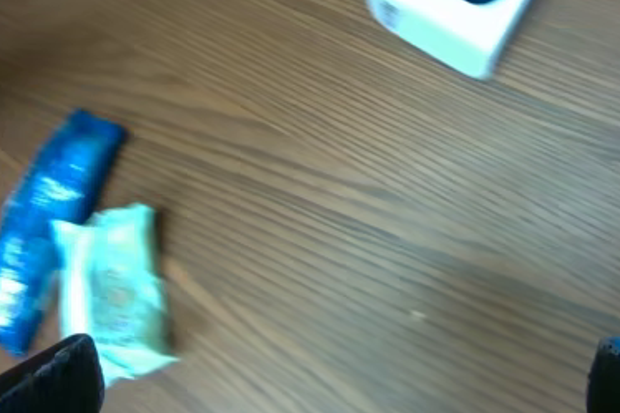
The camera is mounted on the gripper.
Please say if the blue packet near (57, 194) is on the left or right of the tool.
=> Left, as far as I can tell.
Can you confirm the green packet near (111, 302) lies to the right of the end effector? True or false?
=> false
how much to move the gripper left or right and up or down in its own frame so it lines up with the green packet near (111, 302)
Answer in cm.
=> Shift 15.5 cm left and 15.9 cm down.
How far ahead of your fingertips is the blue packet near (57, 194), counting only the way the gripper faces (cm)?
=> 26.9 cm in the pointing direction.
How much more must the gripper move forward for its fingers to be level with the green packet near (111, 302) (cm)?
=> Around 21.6 cm to go.
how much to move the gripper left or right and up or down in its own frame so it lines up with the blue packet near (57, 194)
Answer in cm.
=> You'd move 20.6 cm left and 10.6 cm down.
